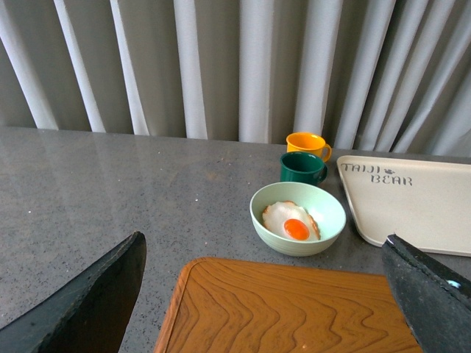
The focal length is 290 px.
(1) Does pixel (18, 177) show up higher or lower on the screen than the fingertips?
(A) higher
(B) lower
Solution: A
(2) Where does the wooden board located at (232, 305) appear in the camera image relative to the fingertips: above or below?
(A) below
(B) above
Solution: A
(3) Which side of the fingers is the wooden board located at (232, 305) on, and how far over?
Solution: Left: 1.1 centimetres
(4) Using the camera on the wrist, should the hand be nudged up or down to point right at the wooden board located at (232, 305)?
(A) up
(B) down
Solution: B
